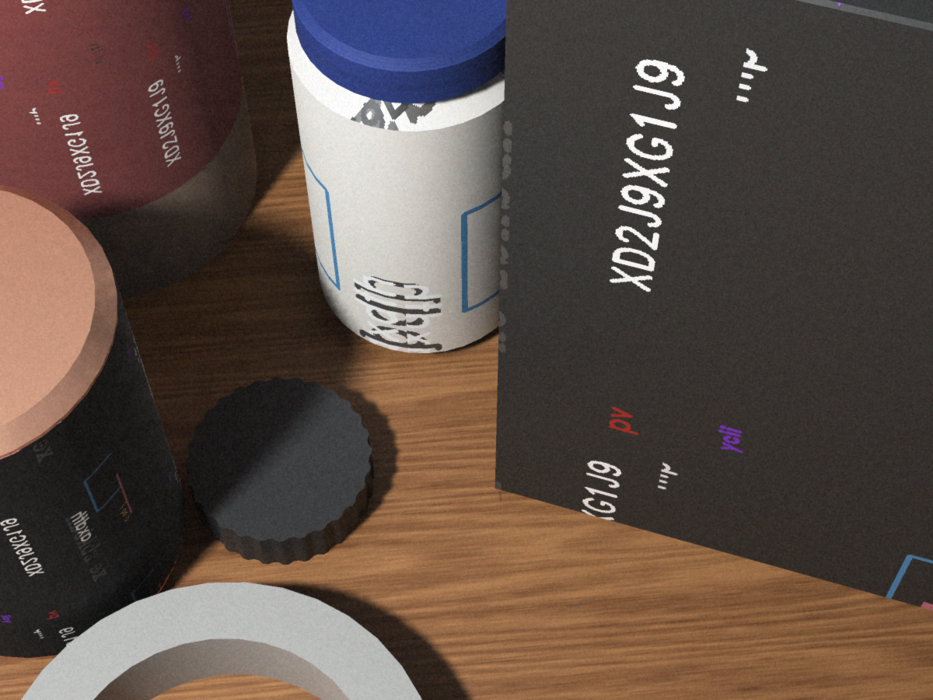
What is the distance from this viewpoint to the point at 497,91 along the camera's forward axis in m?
0.399

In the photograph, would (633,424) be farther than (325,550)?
No

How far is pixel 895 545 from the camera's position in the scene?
0.421 m

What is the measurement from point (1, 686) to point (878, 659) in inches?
8.82

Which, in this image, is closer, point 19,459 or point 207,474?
point 19,459

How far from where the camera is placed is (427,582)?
449mm

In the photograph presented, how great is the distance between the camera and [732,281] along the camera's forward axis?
350mm

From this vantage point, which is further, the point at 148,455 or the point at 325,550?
the point at 325,550

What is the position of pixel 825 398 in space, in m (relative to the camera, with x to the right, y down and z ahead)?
(0.079, 0.011, 0.376)

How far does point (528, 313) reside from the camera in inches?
15.13

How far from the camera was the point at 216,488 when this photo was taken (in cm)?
44.8

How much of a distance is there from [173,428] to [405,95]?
135 millimetres

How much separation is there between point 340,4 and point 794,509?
0.164 meters

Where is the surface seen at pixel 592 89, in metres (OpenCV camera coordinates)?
(0.023, -0.048, 0.314)

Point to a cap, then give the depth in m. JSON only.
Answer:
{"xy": [281, 470], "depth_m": 0.450}

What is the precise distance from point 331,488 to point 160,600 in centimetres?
5.4

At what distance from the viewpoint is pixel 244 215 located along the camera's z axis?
509 mm

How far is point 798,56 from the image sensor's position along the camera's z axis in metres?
0.290
